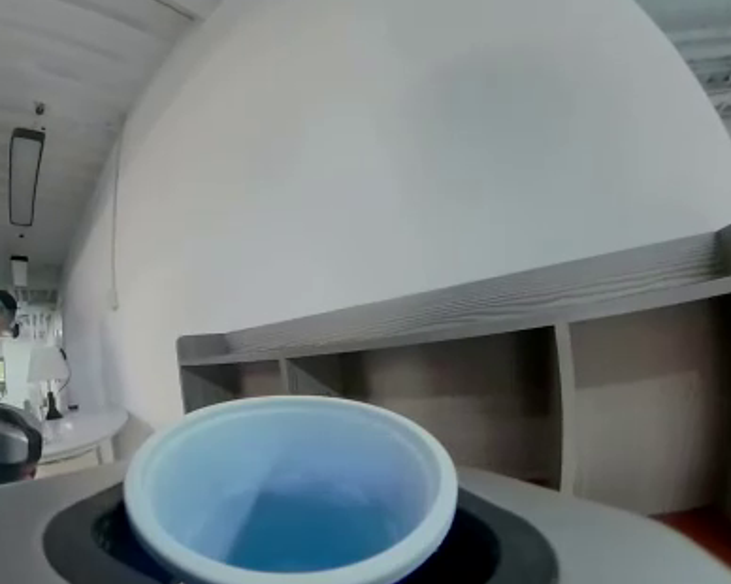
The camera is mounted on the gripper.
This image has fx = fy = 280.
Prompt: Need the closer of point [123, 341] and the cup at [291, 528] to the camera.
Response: The cup at [291, 528] is in front.

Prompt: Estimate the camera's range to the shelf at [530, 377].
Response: It's roughly 34.3 centimeters from the lens.

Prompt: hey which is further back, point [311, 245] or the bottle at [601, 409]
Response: I don't see a bottle.

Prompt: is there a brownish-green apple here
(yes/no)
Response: No

